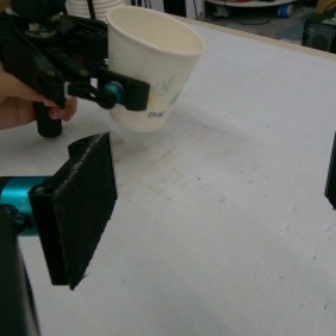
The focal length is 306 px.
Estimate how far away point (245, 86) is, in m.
0.39
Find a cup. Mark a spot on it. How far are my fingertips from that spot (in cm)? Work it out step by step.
Where the fingertips would meet: at (220, 185), depth ≈ 11.2 cm
Cup: at (153, 66), depth ≈ 22.2 cm
Ahead = object depth - fingertip depth = 22.2 - 11.2 = 11.0 cm
Right of the fingertips ≈ -4.1 cm
Down from the fingertips ≈ -8.0 cm
Straight-line distance = √(ahead² + right² + down²) = √(11.0² + (-4.1)² + (-8.0)²) = 14.2 cm
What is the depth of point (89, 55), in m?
0.28
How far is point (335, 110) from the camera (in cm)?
33.6
